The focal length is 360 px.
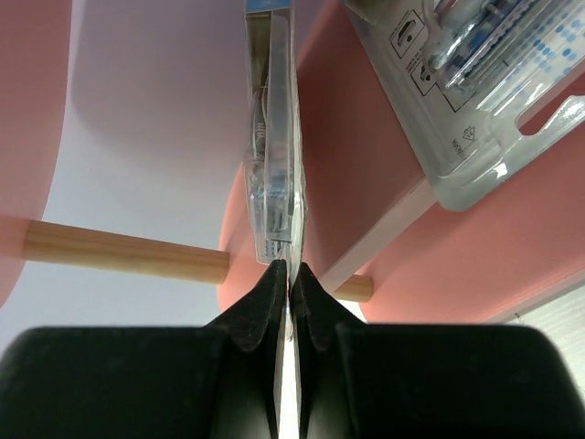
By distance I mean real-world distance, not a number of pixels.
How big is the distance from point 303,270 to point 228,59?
22.0cm

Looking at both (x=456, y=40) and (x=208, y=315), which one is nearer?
(x=456, y=40)

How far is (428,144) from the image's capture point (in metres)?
0.134

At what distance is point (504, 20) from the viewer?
0.346 feet

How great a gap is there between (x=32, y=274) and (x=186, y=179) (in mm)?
236

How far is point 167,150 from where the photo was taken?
0.336 m

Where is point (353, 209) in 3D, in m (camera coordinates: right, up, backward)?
(0.029, 0.004, -0.170)

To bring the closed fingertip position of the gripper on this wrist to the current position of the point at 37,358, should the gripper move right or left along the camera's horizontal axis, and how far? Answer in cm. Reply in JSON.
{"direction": "left", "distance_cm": 2.0}

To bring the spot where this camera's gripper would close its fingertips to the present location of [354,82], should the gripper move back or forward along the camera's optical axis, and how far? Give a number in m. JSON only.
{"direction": "forward", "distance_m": 0.042}

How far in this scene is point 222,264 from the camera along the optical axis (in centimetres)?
31.3

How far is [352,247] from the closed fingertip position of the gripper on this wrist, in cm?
3.6

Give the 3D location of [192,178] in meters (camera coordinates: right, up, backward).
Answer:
(-0.100, 0.040, -0.365)

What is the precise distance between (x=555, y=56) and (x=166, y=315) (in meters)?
0.556

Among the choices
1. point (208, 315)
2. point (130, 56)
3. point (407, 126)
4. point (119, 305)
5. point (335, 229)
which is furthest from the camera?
point (208, 315)

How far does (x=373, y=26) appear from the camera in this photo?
0.182 metres

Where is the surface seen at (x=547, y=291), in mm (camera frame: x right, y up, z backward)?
(178, -50, -246)

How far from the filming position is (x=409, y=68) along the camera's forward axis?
0.495ft

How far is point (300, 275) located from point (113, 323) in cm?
51.2

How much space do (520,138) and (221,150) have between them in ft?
0.920

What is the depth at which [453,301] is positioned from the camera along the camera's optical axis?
0.298m

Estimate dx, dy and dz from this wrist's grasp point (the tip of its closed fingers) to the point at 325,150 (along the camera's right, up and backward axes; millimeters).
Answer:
(23, 57, -53)

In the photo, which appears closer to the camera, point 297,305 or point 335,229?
point 297,305

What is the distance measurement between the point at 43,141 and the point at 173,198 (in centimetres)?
13.8

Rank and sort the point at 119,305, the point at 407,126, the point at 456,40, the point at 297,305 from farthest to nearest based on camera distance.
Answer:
1. the point at 119,305
2. the point at 407,126
3. the point at 456,40
4. the point at 297,305

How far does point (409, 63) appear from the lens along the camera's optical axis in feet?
0.499

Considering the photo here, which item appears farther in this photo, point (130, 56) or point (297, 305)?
point (130, 56)

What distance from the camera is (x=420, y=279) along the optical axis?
0.333 meters
